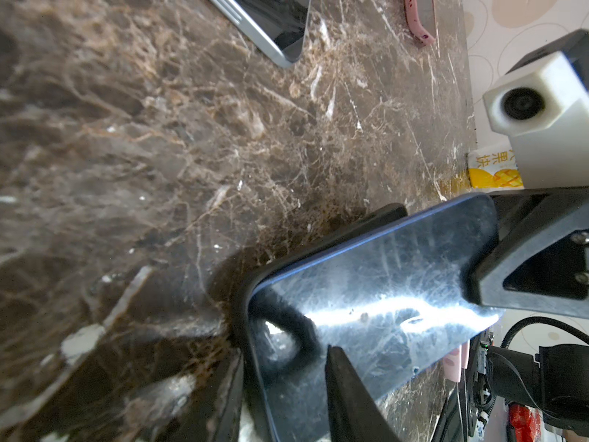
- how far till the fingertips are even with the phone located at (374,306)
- 23 mm
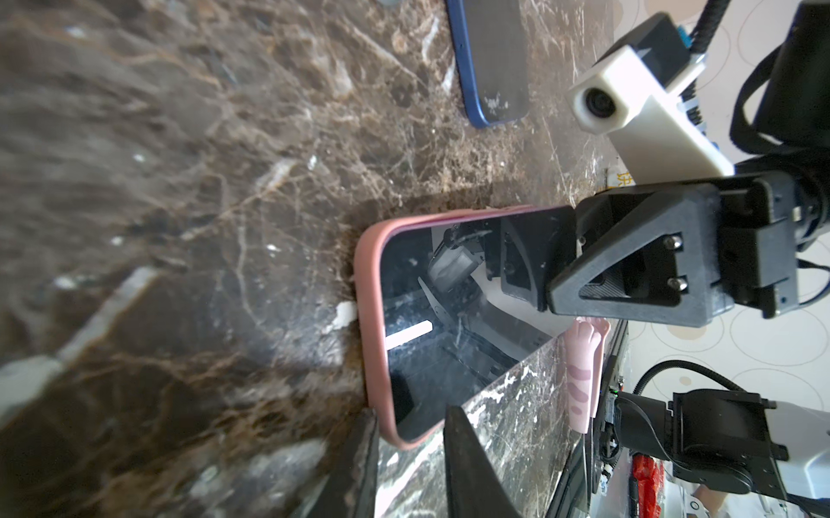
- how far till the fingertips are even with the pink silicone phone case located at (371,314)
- 13 mm
